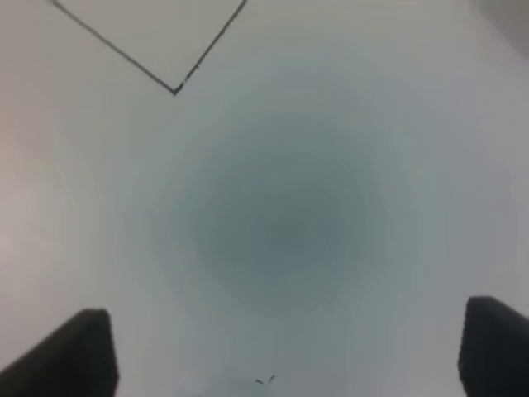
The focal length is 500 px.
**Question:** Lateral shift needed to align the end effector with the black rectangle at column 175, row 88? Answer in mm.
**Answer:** About 61 mm left, I think.

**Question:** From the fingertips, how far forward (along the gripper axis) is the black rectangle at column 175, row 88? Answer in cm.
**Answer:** 28.0 cm in the pointing direction.

